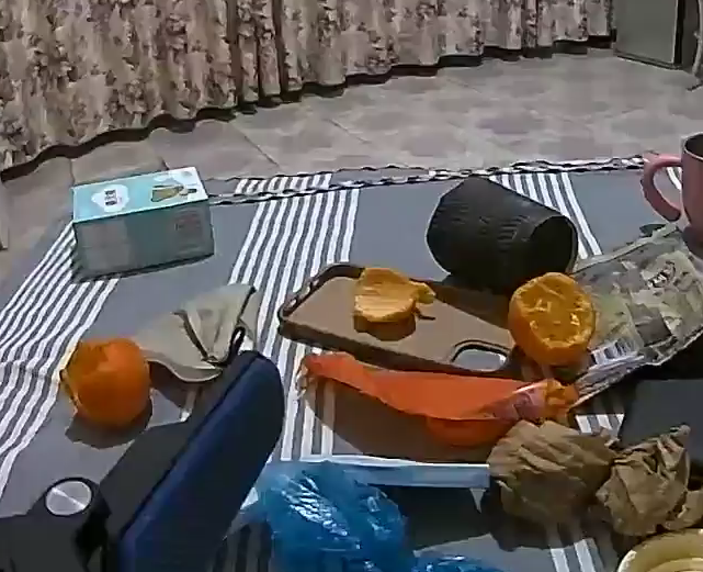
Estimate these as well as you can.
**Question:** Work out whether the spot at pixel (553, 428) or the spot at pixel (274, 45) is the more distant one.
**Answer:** spot at pixel (274, 45)

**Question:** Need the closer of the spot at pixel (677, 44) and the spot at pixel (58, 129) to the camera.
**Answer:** spot at pixel (58, 129)

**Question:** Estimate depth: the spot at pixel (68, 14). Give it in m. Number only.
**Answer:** 2.05

